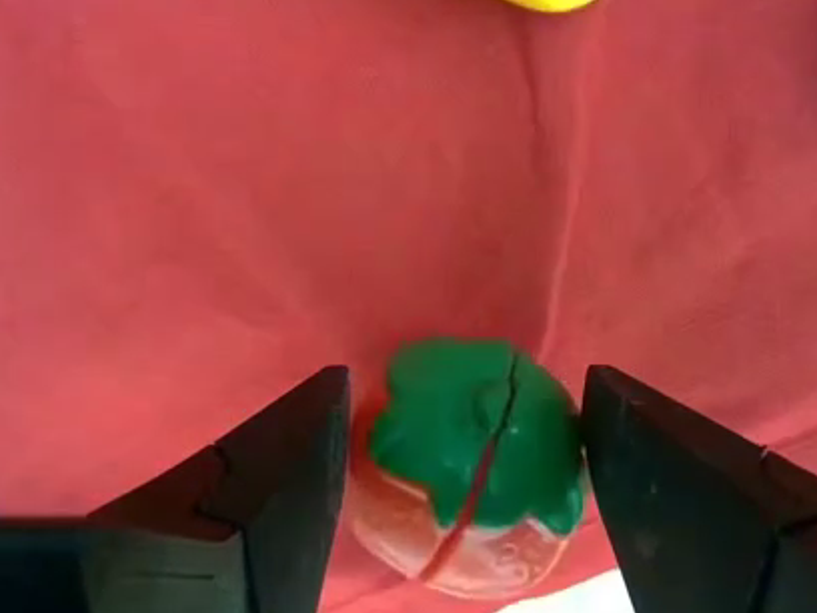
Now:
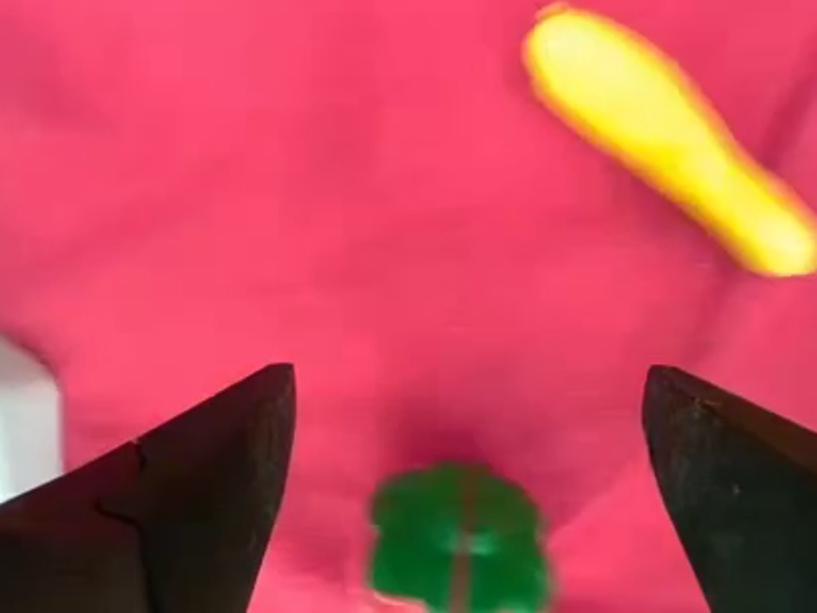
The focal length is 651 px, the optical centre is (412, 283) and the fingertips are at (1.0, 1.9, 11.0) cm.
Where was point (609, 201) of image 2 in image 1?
[350, 15]
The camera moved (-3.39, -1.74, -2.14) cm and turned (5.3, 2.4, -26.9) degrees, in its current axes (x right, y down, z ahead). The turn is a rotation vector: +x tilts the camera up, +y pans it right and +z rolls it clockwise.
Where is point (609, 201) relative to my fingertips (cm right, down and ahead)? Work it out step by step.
Match in image 1: (350, 15)
Lens distortion: small
Without the rotation = (350, 15) rotated by (-5.3, -2.4, 26.9) degrees = (436, 76)
Parallax in x = 436 - 609 = -173 px
Pixels from centre = 436 - 412 = 24 px
Depth = (focal length × move right - pixels from centre × move ahead) / parallax = (651 × (-3.39) - 24 × (-2.14)) / (-173) = (-2206.89 - (-51.36)) / (-173) = -2155.53 / (-173) = 12.5 cm
Right of the camera = (x - centre x) × depth / focal length = (609 - 412) × 12.5 / 651 = 3.8 cm
Down from the camera = (y - centre y) × depth / focal length = (201 - 283) × 12.5 / 651 = -1.6 cm
Offset = (right, down, depth) - fingertips = (3.8, -1.6, 12.5) - (1.0, 1.9, 11.0) = (2.8, -3.5, 1.5) cm
Would closing now pinch that exact spot? no
